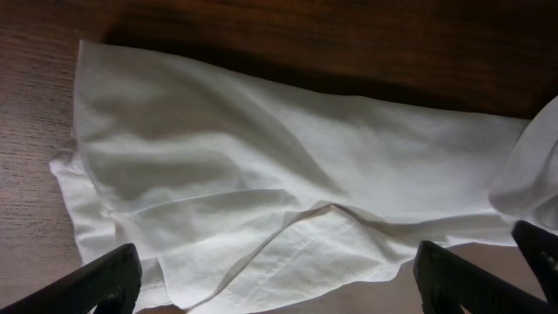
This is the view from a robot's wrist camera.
fingertip plane to the white fabric @ 275,187 (m)	0.065
